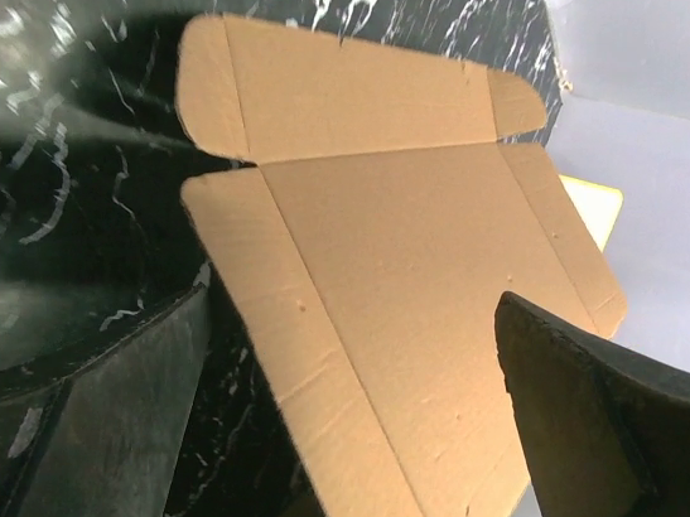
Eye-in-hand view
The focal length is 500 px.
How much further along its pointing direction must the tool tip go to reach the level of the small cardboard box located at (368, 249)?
55 mm
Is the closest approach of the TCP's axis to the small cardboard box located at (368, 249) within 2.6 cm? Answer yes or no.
no
